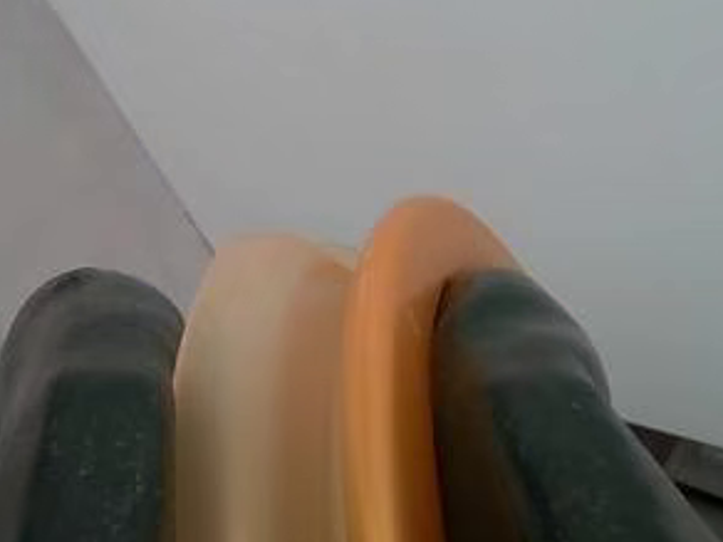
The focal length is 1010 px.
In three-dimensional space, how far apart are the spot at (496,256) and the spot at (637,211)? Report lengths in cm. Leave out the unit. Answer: 21.2
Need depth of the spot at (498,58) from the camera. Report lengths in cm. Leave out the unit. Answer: 31.2
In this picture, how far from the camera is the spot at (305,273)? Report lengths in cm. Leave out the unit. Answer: 9.8
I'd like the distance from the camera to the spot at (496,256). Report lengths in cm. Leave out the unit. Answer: 11.0
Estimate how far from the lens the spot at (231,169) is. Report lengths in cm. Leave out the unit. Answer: 55.7
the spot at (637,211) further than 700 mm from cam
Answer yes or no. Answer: No
